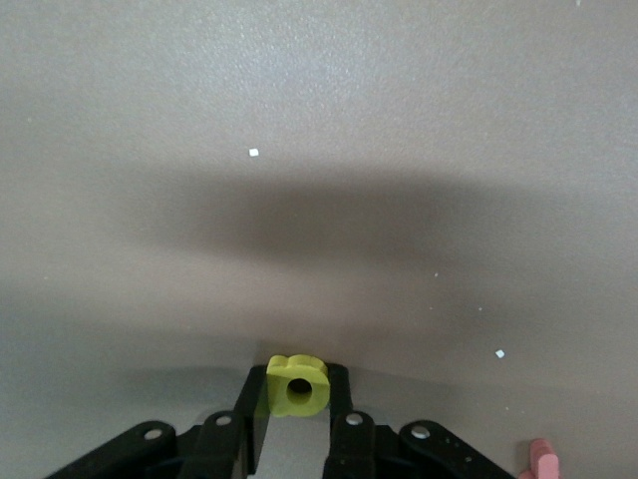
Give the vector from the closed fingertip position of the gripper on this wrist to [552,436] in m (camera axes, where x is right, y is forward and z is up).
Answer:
(0.110, 0.002, -0.021)

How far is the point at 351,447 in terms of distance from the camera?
0.100m

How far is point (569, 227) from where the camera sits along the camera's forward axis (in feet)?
0.461

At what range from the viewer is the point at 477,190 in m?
0.137

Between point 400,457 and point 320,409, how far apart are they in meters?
0.051

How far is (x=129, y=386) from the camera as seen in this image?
15.9 cm

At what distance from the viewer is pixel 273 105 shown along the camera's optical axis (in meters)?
0.129

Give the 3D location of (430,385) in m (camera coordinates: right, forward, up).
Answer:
(0.045, 0.159, -0.058)

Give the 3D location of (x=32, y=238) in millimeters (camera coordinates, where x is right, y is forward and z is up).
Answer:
(-107, 141, 2)

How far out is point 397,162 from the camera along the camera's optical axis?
13.4 centimetres

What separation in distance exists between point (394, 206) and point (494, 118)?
0.045 m

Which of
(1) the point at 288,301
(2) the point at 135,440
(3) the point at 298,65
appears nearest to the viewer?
(2) the point at 135,440

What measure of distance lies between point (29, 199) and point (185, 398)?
0.097 metres

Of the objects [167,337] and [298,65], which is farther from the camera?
[167,337]

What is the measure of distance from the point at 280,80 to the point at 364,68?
0.091 feet

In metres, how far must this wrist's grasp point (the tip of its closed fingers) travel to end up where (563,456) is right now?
0.121

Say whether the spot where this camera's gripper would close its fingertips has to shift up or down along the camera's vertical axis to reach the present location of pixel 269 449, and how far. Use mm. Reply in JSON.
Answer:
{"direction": "down", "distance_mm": 27}

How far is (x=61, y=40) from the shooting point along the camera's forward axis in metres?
0.123

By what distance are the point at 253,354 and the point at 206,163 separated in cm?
7.6

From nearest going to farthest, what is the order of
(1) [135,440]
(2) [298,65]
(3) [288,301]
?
(1) [135,440], (2) [298,65], (3) [288,301]

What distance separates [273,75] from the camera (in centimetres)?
12.6

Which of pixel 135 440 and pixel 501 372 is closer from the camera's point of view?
pixel 135 440

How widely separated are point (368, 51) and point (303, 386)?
127 millimetres

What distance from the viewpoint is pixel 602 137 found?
0.433 ft

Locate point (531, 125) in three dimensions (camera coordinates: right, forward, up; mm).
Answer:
(71, 131, 40)

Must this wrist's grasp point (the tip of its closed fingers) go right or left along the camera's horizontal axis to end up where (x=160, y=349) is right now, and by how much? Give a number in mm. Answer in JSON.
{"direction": "left", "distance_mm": 54}

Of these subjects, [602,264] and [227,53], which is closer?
[227,53]
